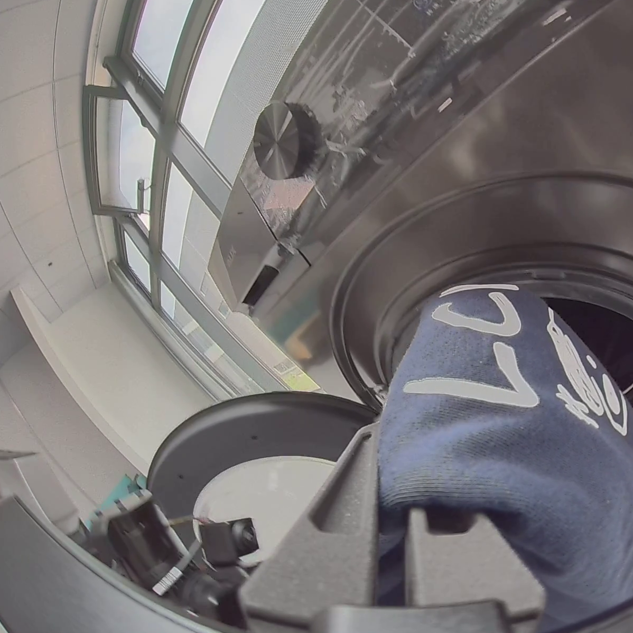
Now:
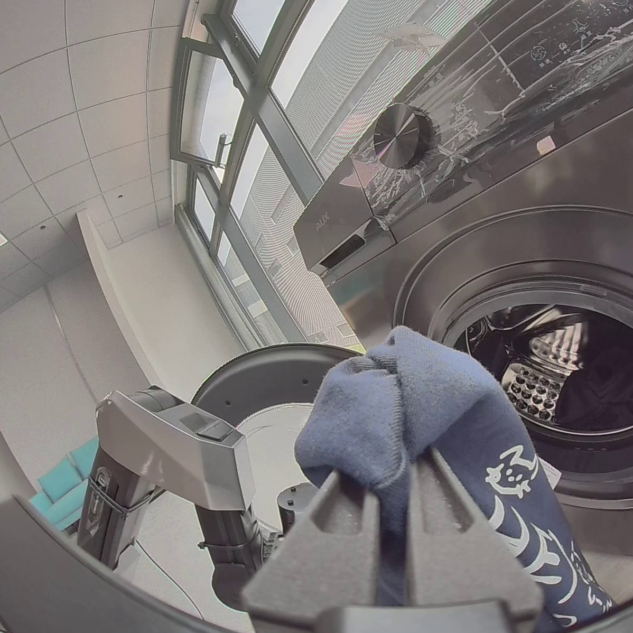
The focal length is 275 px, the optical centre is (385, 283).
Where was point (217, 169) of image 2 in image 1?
[142, 216]
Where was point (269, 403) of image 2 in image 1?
[223, 468]
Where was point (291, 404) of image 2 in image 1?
[246, 463]
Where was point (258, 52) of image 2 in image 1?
[163, 87]
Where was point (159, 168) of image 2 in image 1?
[84, 226]
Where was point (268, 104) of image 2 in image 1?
[179, 139]
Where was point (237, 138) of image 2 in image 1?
[155, 180]
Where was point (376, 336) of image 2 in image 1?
[327, 366]
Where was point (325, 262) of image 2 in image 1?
[247, 300]
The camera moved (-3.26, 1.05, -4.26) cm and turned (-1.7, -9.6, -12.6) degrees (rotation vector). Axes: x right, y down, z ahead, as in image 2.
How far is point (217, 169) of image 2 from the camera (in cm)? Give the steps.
In image 1: (142, 216)
Lens distortion: too large to triangulate
Estimated depth ≈ 225.2 cm
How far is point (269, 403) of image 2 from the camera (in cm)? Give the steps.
In image 1: (223, 468)
Lens distortion: too large to triangulate
Estimated depth ≈ 36.2 cm
